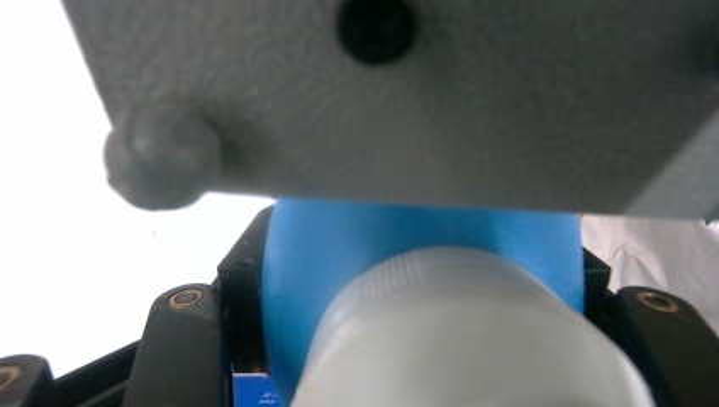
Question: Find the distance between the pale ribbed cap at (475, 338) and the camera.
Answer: 5.4 cm

